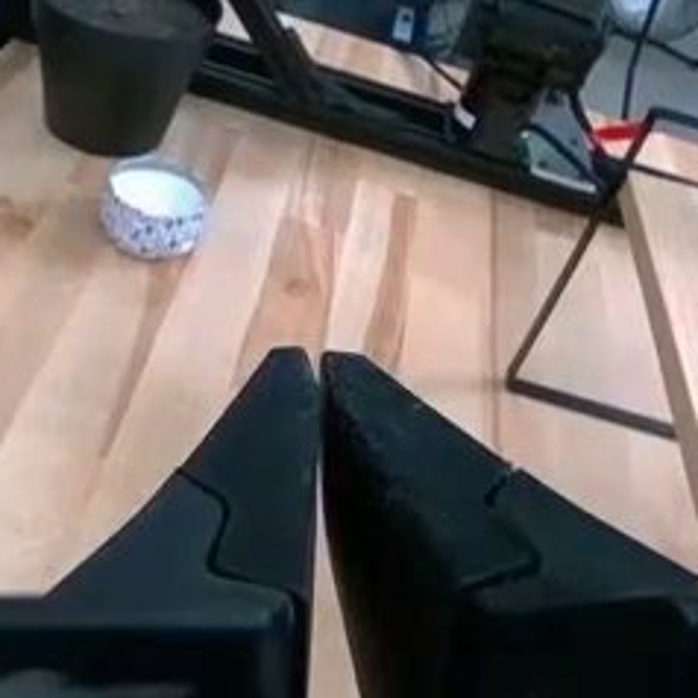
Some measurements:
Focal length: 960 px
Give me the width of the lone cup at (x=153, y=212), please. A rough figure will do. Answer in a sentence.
In reality, the lone cup at (x=153, y=212) is 6 cm wide.
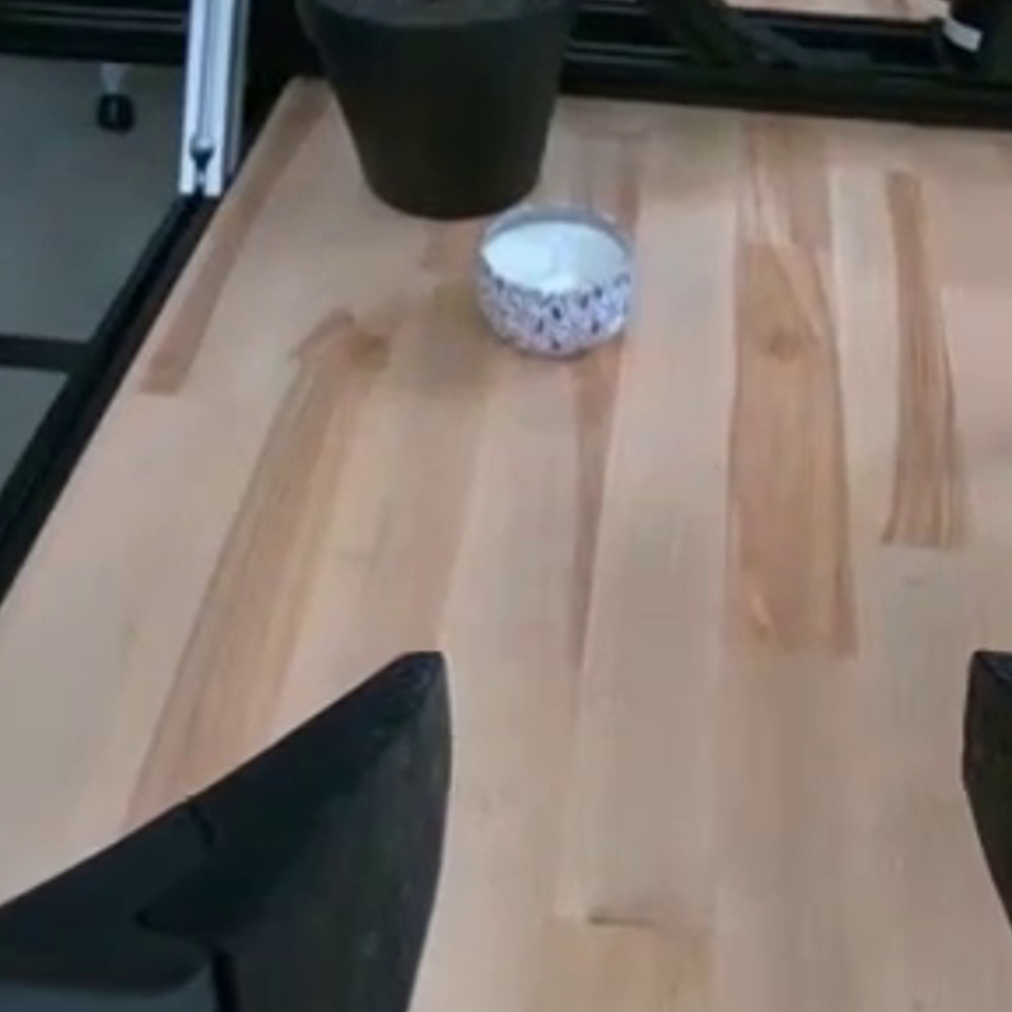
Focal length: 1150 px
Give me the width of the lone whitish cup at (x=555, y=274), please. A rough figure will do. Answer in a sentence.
In reality, the lone whitish cup at (x=555, y=274) is 6 cm wide.
